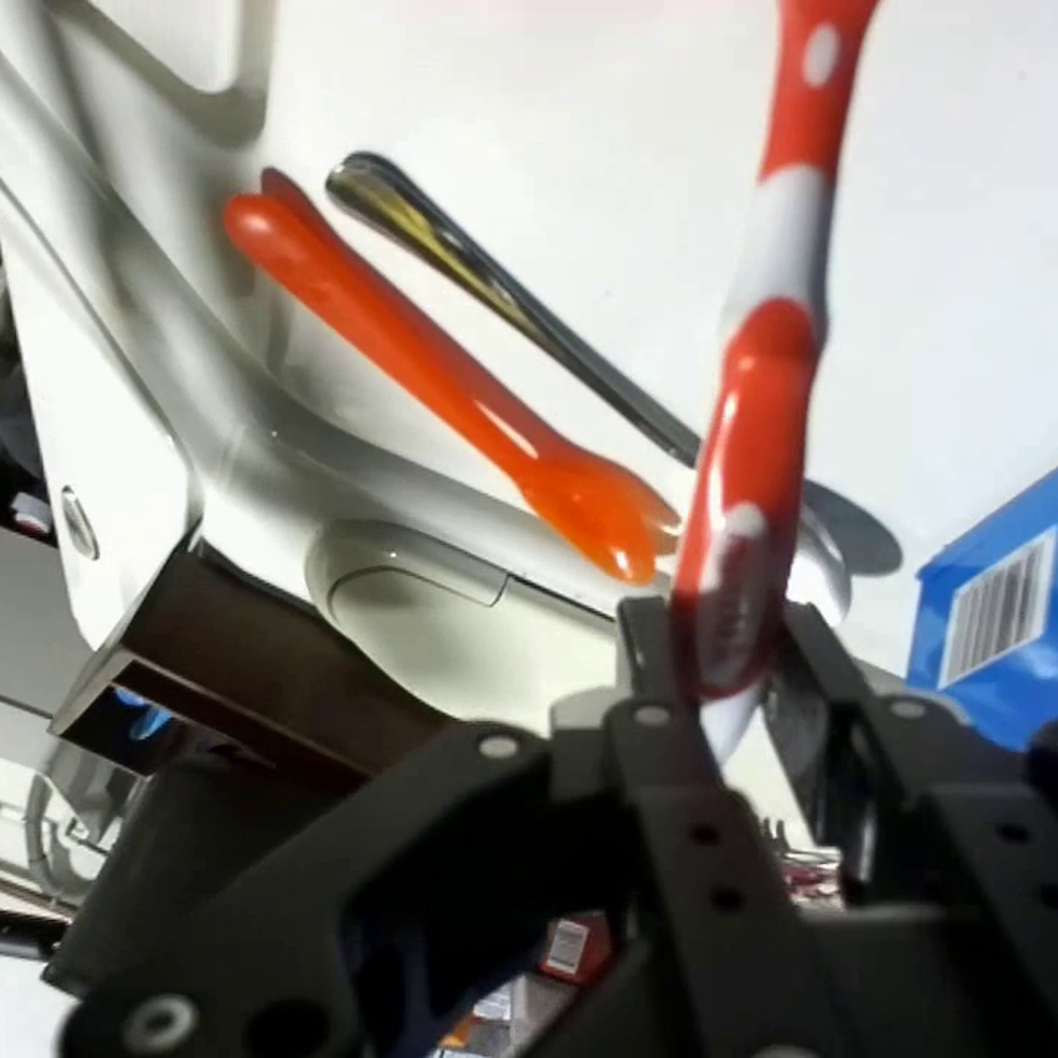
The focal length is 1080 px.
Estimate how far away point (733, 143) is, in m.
0.204
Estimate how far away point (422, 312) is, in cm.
28.2
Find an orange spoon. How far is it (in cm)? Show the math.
Pixel: (598, 504)
Opposite edges: (237, 197), (656, 555)
Apparent size = √((656 − 237)² + (555 − 197)²) = 551 px
Actual size ≈ 15.6 cm
Distance = focal length × actual size ÷ apparent size = 1080 × 15.6 ÷ 551 = 30.6 cm
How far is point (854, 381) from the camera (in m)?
0.249
